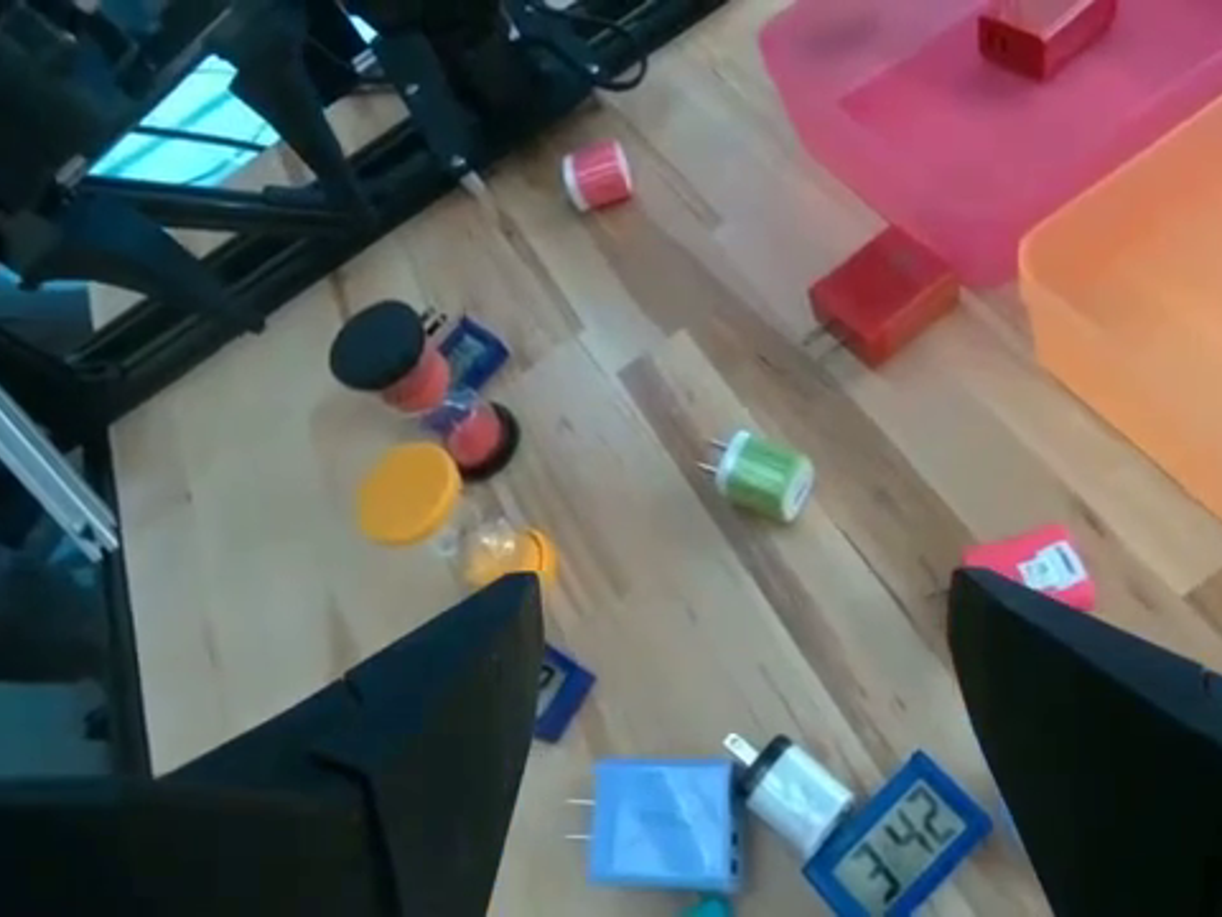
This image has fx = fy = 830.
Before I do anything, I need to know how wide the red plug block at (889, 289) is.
5.9 cm
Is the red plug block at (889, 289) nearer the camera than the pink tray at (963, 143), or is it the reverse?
the red plug block
